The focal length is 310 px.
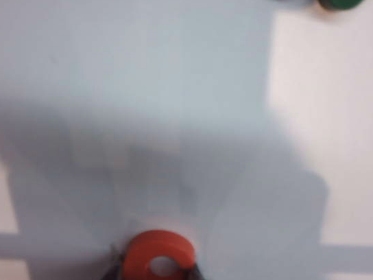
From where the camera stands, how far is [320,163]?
8.3 centimetres

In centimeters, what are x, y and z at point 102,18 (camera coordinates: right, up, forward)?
(-1.9, 2.8, 7.2)

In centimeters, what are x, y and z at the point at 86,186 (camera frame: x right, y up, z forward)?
(-2.8, -1.3, 8.8)

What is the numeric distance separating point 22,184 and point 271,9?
0.080 meters

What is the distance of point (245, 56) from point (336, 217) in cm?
5.3

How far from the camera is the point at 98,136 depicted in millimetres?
83

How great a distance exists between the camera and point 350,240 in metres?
0.092

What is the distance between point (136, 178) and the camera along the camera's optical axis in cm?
8.7

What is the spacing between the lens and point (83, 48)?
0.075m

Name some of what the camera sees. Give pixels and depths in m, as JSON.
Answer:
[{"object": "white table", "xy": [344, 152], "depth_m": 0.082}]

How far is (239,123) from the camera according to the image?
0.263 ft

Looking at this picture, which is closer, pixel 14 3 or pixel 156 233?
pixel 14 3

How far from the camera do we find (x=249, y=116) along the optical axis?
0.079 meters

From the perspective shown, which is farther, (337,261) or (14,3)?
(337,261)

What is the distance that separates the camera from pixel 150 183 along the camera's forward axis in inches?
3.44
